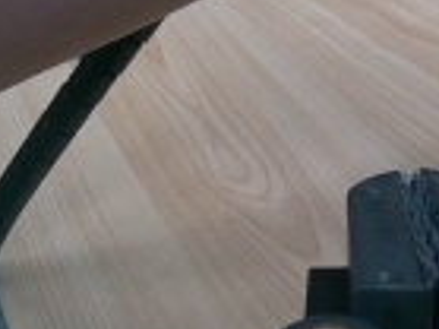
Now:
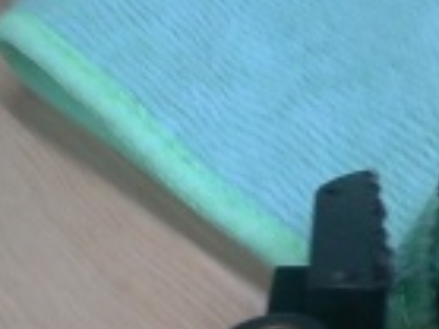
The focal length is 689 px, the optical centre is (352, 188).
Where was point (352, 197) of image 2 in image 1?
on the gripper
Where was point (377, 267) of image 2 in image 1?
on the gripper
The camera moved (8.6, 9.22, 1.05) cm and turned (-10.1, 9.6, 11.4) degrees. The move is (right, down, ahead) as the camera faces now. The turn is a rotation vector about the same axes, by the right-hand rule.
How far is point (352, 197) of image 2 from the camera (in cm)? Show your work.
Same point in image 1: it moves with the camera, so can't triangulate
Estimated depth ~ 9.4 cm
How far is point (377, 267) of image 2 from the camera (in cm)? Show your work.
Same point in image 1: it moves with the camera, so can't triangulate
Estimated depth ~ 7.7 cm
